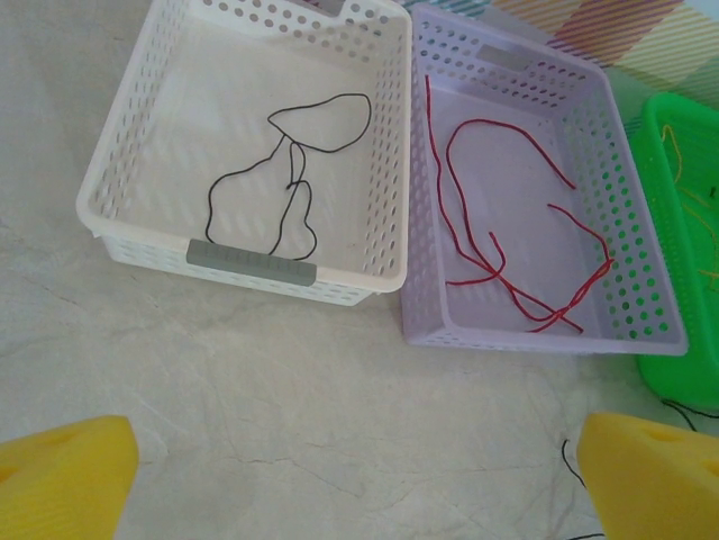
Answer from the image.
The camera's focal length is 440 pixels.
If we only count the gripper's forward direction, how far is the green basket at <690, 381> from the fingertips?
24.6 cm in the pointing direction.
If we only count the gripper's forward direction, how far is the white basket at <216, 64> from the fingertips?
39.0 cm in the pointing direction.
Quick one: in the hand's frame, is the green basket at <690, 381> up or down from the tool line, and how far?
Shift 19.4 cm down.
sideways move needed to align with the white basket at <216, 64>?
Looks like 12.9 cm to the left.
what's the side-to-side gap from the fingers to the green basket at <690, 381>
Something like 30.9 cm to the right.
